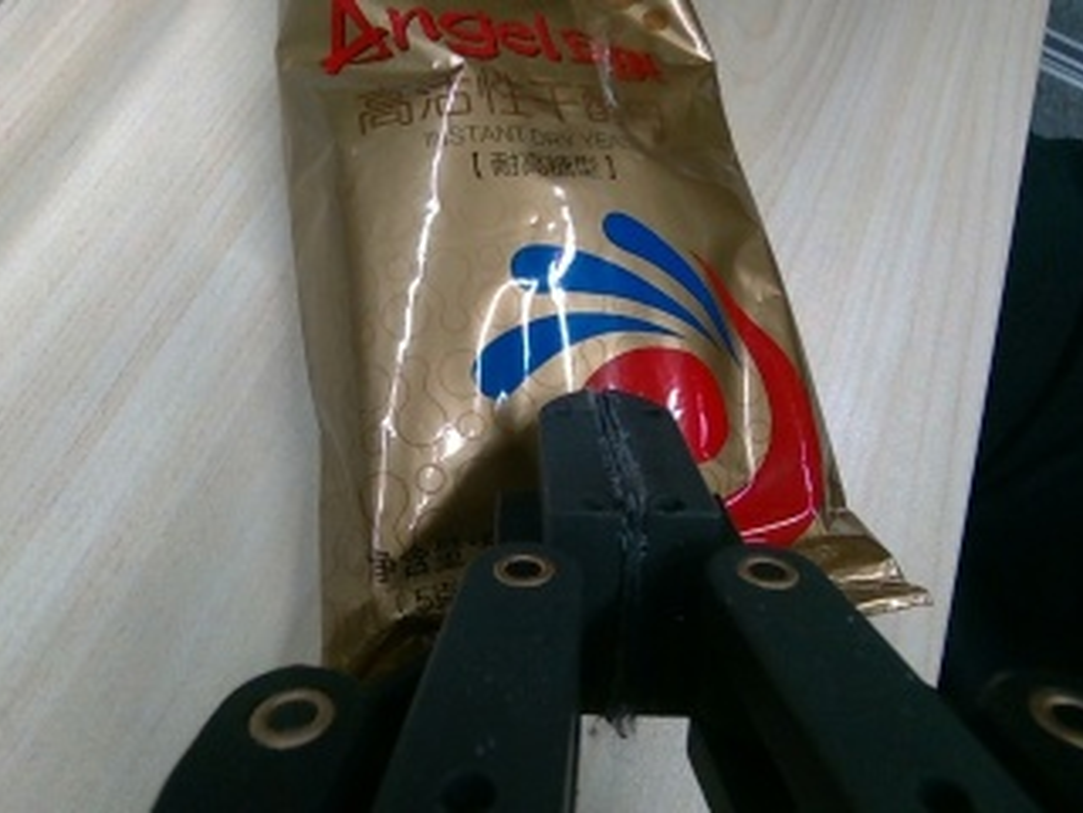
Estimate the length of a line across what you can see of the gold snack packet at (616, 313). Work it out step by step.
Actual size: about 7.6 cm
Opposite edges: (307, 338), (786, 300)
Size in the image = sqrt((786 - 307)^2 + (338 - 300)^2) = 481 px
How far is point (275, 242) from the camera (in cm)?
13.8
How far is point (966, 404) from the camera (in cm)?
14.9
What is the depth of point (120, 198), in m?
0.14
